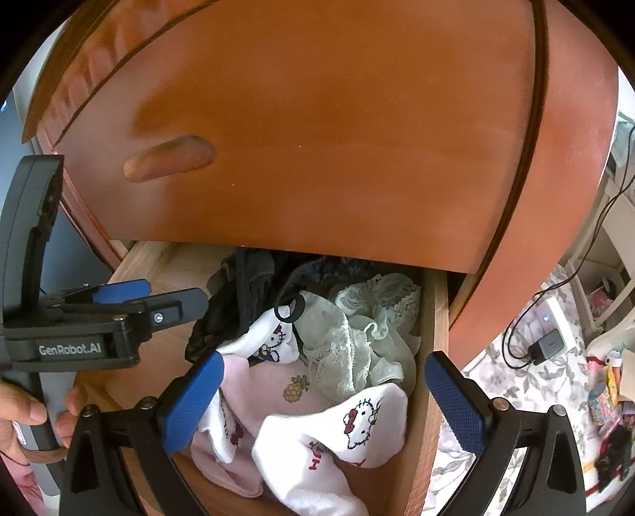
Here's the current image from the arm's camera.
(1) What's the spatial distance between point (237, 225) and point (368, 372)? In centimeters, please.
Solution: 12.1 cm
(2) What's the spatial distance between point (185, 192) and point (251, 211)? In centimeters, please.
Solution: 4.9 cm
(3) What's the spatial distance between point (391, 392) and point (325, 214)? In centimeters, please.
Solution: 11.1 cm
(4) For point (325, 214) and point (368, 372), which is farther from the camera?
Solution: Point (368, 372)
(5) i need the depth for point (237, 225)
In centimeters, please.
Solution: 14.2 cm
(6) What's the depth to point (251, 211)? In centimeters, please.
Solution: 13.0 cm
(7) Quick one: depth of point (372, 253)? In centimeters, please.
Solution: 13.2 cm
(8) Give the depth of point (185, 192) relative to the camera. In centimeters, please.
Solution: 12.9 cm
